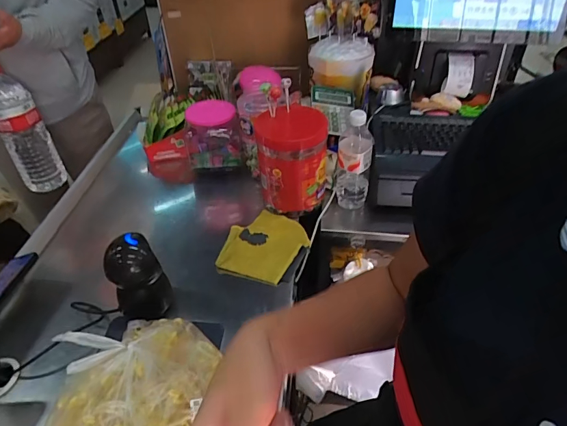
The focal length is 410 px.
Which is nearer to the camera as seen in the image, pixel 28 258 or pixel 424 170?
pixel 28 258

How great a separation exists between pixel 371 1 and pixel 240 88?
0.387 metres

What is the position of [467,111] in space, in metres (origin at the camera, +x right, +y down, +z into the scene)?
(0.437, -0.241, 0.963)

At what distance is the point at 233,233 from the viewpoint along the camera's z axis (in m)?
0.840

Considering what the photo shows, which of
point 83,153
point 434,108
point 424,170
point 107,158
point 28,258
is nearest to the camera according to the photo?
point 28,258

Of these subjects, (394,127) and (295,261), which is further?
(394,127)

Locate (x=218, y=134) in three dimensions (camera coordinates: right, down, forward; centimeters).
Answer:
(-15.2, -18.3, 94.6)

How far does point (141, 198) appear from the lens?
1.350 metres

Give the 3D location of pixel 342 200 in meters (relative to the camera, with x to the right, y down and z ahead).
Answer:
(0.137, -0.029, 0.941)

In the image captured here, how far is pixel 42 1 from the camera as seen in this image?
1.034 m

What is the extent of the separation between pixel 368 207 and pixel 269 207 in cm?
22.2

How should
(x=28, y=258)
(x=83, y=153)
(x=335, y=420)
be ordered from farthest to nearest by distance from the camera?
1. (x=83, y=153)
2. (x=28, y=258)
3. (x=335, y=420)

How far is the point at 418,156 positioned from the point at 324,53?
0.347 meters

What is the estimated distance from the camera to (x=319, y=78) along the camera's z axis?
1034 millimetres

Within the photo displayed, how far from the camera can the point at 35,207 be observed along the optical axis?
4.754 feet

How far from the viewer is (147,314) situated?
73.1cm

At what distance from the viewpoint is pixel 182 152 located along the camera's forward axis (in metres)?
1.109

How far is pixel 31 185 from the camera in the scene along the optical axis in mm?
1108

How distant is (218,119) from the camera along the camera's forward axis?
1016 millimetres

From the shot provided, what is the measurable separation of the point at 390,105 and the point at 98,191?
89.3 cm

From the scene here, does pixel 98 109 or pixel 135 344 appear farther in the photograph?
pixel 98 109

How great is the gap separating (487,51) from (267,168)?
58.0 cm

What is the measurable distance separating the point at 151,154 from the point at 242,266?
1.520ft
